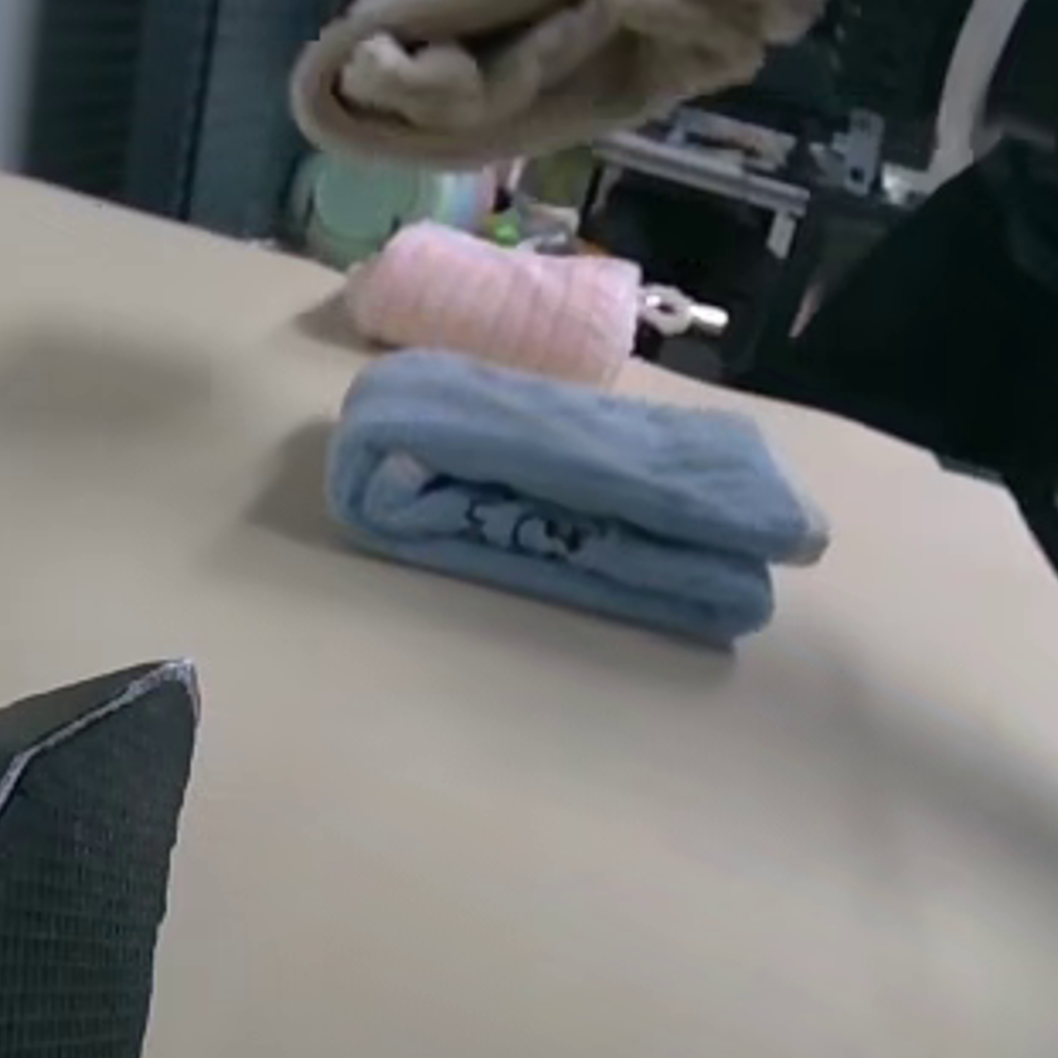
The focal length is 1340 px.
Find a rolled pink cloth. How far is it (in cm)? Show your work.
Pixel: (488, 304)
Edge pixels: (350, 273), (634, 328)
Span in the image = √((634 - 350)² + (328 - 273)²) = 289 px
Real span ≈ 13.6 cm
Distance from the camera = focal length · real span / span in the image = 1340 · 13.6 / 289 = 63.1 cm
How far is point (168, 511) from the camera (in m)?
0.40
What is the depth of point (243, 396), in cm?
51.3
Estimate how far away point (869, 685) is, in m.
0.42
